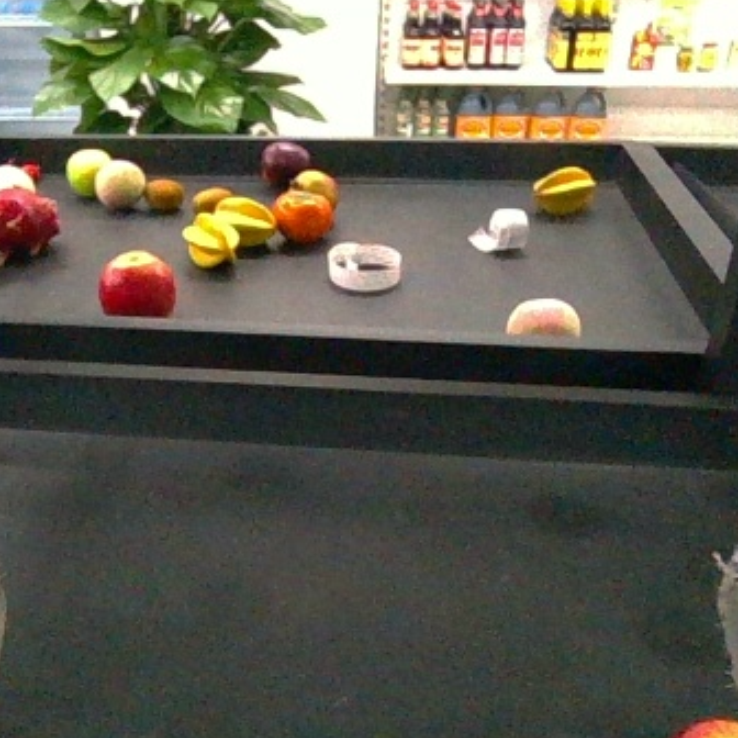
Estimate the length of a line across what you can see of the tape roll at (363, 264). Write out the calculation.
Actual size ≈ 9.5 cm
Opposite edges: (328, 267), (400, 267)
Size in pixels = 400 − 328 = 72 px
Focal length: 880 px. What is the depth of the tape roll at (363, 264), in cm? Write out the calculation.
Depth = focal length × actual size ÷ size in pixels = 880 × 9.5 ÷ 72 = 116.1 cm
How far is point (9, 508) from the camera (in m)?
0.773
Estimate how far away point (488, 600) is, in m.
0.670
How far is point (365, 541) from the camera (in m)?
0.727
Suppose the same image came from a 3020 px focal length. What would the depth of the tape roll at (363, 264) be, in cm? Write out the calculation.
Depth = focal length × actual size ÷ size in pixels = 3020 × 9.5 ÷ 72 = 398.5 cm
